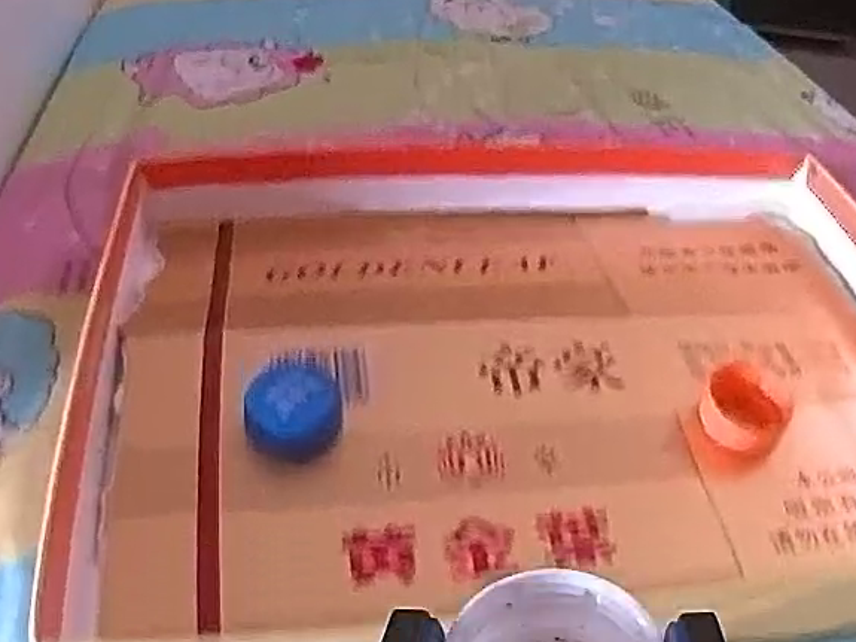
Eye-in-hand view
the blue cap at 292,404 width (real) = 0.03m
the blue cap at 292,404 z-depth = 0.26m
